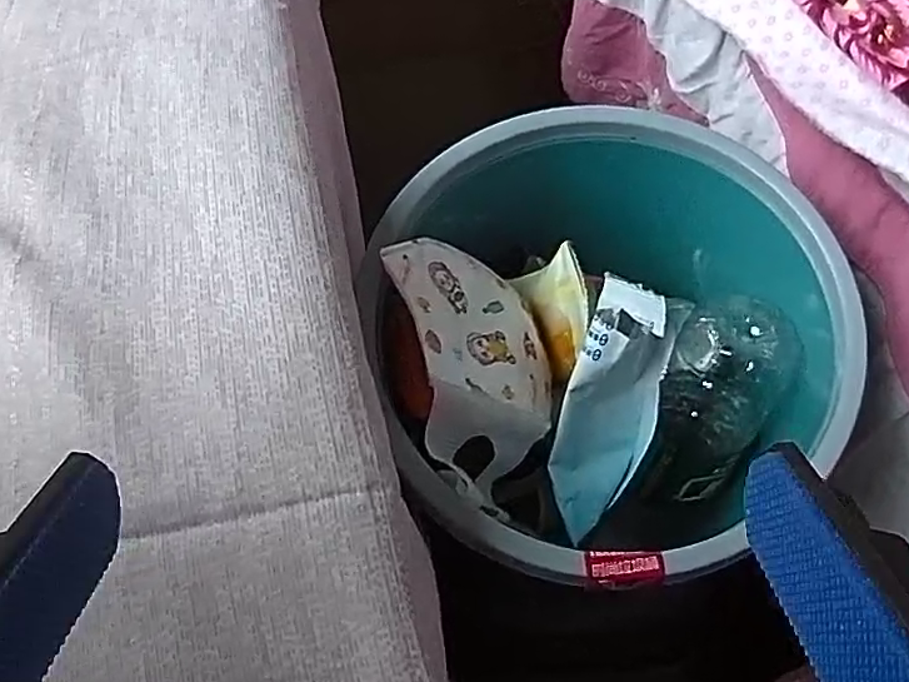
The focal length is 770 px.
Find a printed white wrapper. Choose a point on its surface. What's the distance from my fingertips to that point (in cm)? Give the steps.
Where the fingertips would meet: pixel (438, 455), depth ≈ 12.9 cm
Printed white wrapper: pixel (465, 332), depth ≈ 33.8 cm
Ahead = object depth - fingertip depth = 33.8 - 12.9 = 20.9 cm
Right of the fingertips ≈ 1.4 cm
Down from the fingertips ≈ 0.2 cm
Straight-line distance = √(ahead² + right² + down²) = √(20.9² + 1.4² + 0.2²) = 20.9 cm
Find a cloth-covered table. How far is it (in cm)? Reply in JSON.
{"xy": [96, 188], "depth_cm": 32.0}
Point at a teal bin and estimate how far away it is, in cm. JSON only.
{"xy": [709, 188], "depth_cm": 39.2}
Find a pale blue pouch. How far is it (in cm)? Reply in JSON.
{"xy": [603, 426], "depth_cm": 33.9}
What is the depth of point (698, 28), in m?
0.53
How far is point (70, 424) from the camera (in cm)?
25.3
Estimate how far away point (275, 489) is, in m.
0.24
